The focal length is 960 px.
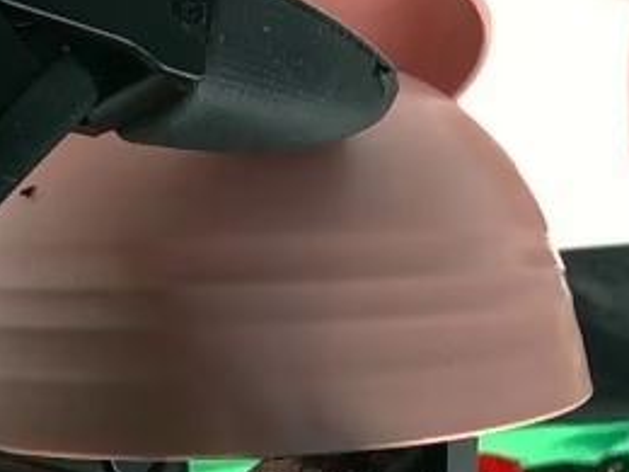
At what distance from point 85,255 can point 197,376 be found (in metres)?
0.022

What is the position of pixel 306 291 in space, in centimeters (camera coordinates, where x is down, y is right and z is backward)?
(0.7, -0.1, -11.8)

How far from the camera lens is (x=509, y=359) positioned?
0.131 meters

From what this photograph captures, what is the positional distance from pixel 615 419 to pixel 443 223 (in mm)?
823

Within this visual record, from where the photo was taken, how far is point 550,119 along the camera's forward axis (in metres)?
0.436

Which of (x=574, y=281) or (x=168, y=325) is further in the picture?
(x=574, y=281)

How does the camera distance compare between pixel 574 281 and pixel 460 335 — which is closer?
pixel 460 335

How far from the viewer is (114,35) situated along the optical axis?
3.47 inches

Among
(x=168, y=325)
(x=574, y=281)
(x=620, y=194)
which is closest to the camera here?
(x=168, y=325)

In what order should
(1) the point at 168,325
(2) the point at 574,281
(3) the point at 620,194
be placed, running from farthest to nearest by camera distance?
(2) the point at 574,281 > (3) the point at 620,194 > (1) the point at 168,325

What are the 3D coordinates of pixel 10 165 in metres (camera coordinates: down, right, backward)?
(-0.006, -0.026, -0.083)

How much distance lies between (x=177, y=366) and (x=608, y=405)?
0.838m

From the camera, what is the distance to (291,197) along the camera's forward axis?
122mm

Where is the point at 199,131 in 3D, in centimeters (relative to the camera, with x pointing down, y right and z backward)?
(-1.1, -1.2, -10.2)

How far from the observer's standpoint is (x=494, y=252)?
0.443 ft

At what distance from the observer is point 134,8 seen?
0.090 m

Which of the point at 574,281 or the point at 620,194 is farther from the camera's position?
the point at 574,281

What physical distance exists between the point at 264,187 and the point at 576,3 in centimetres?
24.5

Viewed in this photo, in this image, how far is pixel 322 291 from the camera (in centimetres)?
11.8

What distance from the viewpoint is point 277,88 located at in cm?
10.5

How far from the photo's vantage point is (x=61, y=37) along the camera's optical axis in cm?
8.8
